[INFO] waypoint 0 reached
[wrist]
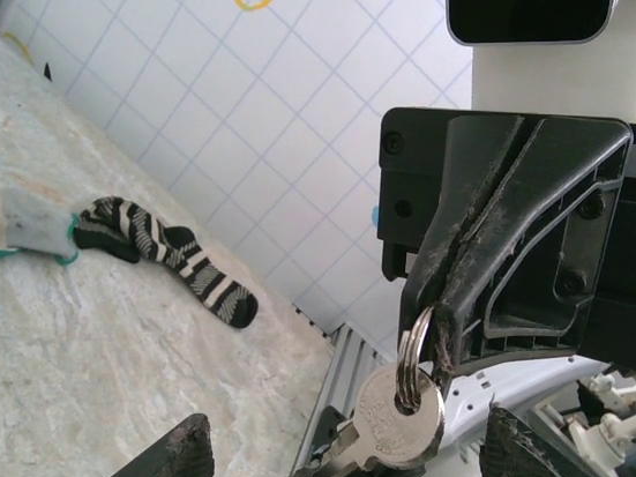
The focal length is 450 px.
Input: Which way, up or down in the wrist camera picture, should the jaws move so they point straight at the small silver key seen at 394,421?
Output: up
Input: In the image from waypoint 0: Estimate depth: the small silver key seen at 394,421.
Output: 8.0 cm
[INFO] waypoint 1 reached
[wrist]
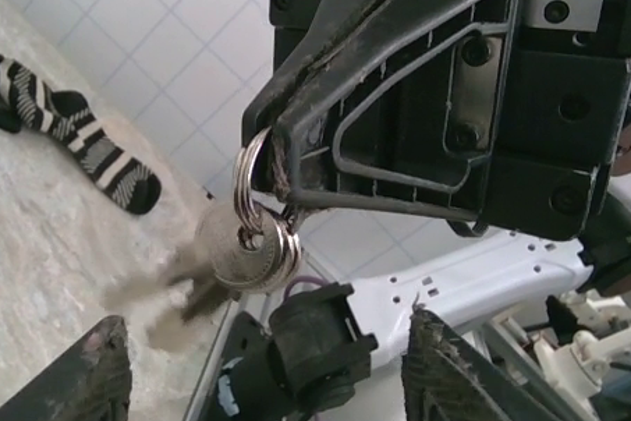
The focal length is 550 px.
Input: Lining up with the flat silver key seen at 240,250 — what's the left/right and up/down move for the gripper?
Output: 0.5 cm left, 1.5 cm up
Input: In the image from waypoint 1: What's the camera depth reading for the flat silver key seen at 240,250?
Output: 9.5 cm
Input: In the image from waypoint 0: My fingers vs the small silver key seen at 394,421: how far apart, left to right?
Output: 0.8 cm right
